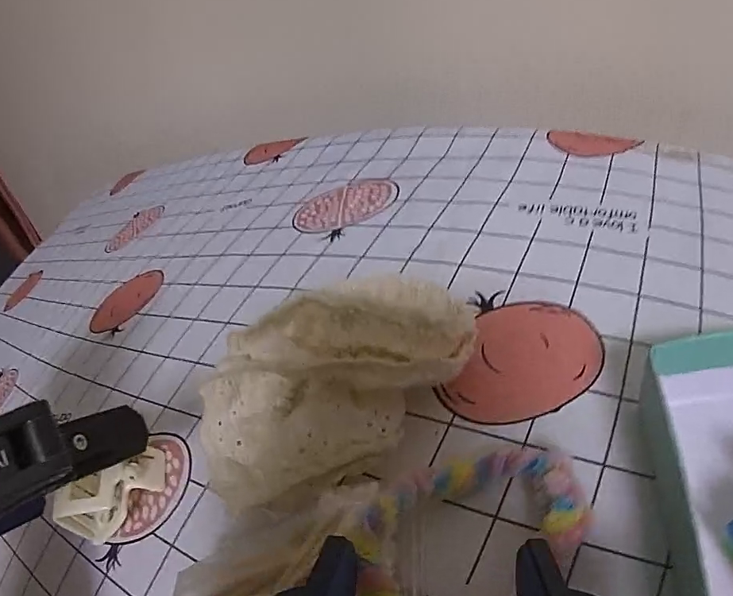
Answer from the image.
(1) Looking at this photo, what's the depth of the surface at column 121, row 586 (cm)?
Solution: About 14.4 cm.
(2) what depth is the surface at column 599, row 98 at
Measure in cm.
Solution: I'd say 27.7 cm.
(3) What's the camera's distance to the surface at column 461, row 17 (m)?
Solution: Somewhere near 0.297 m.
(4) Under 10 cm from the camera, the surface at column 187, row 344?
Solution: no
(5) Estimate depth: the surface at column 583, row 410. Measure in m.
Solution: It's 0.144 m away.
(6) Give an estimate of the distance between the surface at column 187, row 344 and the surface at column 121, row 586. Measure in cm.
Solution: ~12.5 cm
